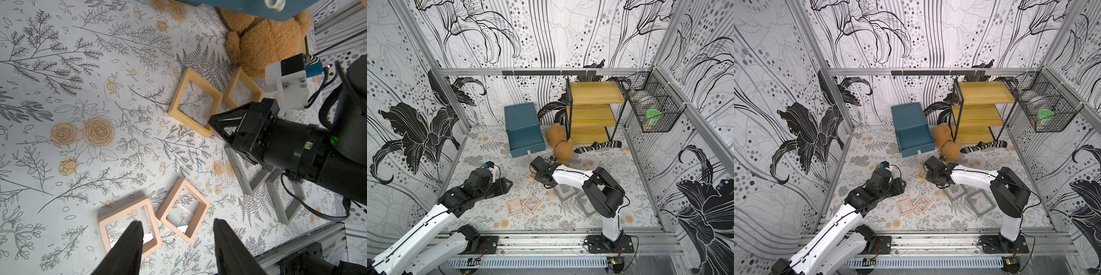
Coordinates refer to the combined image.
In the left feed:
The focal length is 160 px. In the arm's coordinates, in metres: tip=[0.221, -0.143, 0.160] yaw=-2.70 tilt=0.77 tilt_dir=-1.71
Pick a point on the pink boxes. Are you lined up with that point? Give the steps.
Pink boxes: pixel (123, 209)
Spot straight below the gripper: (126, 190)
Error right in the picture ≈ -0.005 m
Error up in the picture ≈ -0.022 m
Picture right, in the arm's axes = (cos(yaw), sin(yaw)) = (cos(-2.70), sin(-2.70)) = (-0.904, -0.427)
Picture up, in the arm's axes = (-sin(yaw), cos(yaw)) = (0.427, -0.904)
Move = error right * picture right + error up * picture up = -0.005 * (-0.904, -0.427) + (-0.022) * (0.427, -0.904) = (-0.005, 0.022) m
Goal = tip + move = (0.221, -0.143) + (-0.005, 0.022) = (0.216, -0.121) m
Distance to move = sqrt((-0.005)^2 + 0.022^2) = 0.023 m
Lined up (within 0.02 m)? 0.023 >= 0.02, so no
